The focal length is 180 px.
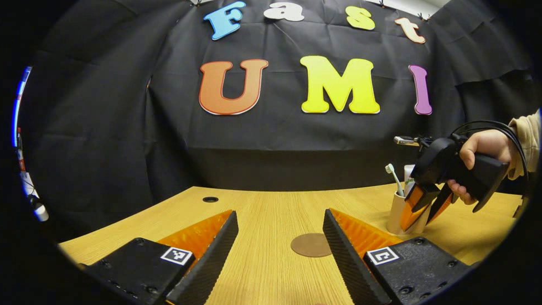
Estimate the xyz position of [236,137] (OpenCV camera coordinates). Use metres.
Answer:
(-0.131, -0.062, 0.653)

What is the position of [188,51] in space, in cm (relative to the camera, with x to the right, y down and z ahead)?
(-40.2, -52.7, 63.8)

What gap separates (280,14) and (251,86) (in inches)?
21.59

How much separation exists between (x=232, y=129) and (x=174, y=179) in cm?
34.3

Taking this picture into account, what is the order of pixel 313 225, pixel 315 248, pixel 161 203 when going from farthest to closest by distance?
pixel 161 203, pixel 313 225, pixel 315 248

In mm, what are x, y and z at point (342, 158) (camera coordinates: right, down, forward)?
(280, 28, 656)

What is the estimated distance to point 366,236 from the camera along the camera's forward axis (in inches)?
3.67

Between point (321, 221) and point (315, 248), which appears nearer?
point (315, 248)

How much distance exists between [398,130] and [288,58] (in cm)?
60.8

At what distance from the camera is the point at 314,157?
0.658 meters

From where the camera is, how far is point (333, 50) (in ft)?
2.151

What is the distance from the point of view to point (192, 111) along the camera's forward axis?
64.7cm

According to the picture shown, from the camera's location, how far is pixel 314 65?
655 mm

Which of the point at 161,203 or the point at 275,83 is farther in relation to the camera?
the point at 275,83

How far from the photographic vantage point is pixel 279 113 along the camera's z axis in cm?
66.1

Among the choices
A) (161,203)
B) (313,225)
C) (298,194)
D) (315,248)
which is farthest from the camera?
(298,194)

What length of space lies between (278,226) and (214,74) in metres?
0.680

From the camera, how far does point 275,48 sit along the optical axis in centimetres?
66.9

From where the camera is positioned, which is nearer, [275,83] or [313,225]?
[313,225]

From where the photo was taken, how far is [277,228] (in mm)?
355

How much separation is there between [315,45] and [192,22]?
27.15 inches

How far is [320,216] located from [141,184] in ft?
2.188

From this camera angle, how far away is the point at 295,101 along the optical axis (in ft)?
2.173
